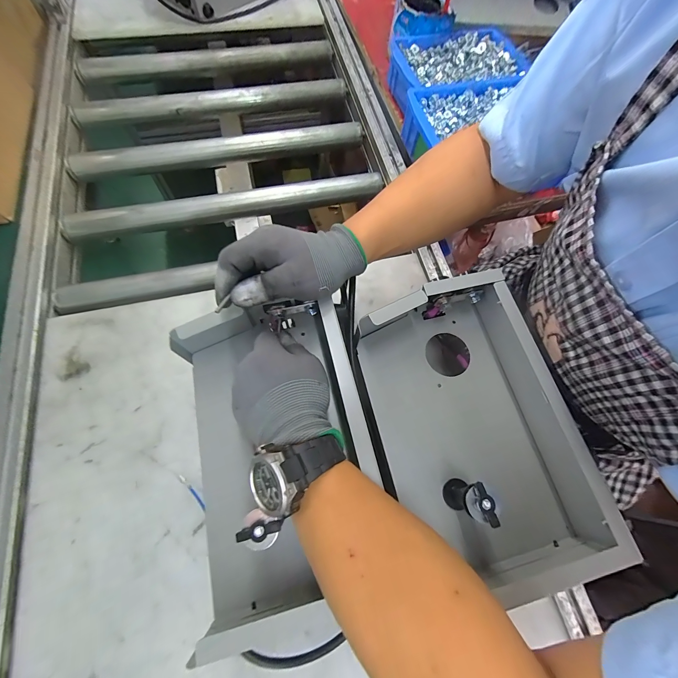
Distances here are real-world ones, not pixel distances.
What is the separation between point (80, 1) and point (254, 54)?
0.437 m

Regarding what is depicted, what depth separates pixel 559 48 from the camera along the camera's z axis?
24.7cm

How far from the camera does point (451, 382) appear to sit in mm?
350

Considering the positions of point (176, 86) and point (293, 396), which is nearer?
point (293, 396)

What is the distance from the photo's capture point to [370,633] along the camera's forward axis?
164 millimetres

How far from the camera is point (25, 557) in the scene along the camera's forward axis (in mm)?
348

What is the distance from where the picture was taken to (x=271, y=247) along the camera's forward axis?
0.855 ft

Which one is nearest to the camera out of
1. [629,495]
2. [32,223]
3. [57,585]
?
[57,585]

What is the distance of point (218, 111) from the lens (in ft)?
2.232

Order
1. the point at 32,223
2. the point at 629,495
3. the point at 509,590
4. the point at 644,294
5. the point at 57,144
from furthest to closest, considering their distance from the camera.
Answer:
1. the point at 57,144
2. the point at 32,223
3. the point at 629,495
4. the point at 509,590
5. the point at 644,294

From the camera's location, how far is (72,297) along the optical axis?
1.577ft

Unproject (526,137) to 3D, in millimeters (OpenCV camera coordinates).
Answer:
(174, -187, 278)

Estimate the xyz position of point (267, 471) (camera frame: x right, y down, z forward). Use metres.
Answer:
(-0.054, 0.099, 0.224)

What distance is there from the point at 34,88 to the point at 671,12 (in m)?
0.919

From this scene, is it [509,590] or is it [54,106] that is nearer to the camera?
[509,590]

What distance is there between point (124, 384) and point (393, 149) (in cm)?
63.6

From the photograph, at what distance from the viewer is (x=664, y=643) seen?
134 millimetres

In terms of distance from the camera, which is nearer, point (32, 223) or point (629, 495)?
point (629, 495)

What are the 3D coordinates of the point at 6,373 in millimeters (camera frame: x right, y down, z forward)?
(-474, 49, 426)

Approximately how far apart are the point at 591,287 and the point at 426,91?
503 millimetres

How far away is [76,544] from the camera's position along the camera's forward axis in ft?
1.155

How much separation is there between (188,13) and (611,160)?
0.996 m

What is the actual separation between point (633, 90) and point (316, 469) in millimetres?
327
